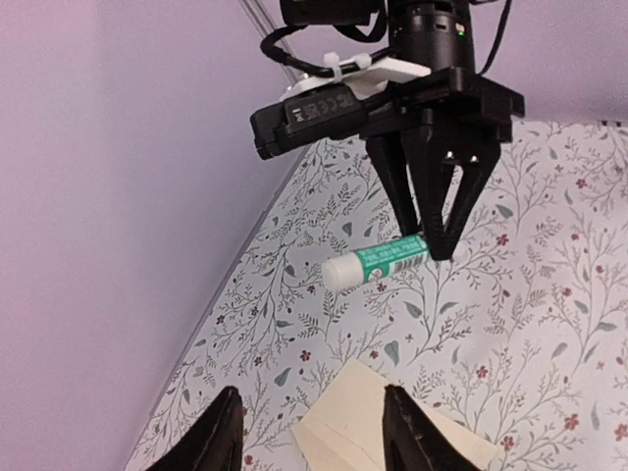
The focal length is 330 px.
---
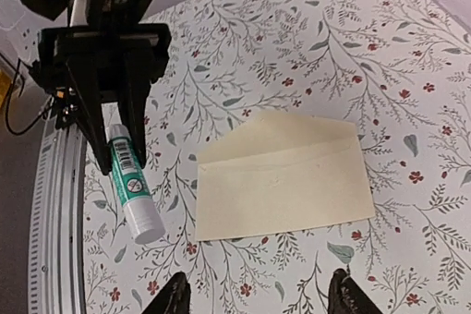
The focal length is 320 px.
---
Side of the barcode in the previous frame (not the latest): right.
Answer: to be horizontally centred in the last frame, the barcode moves right.
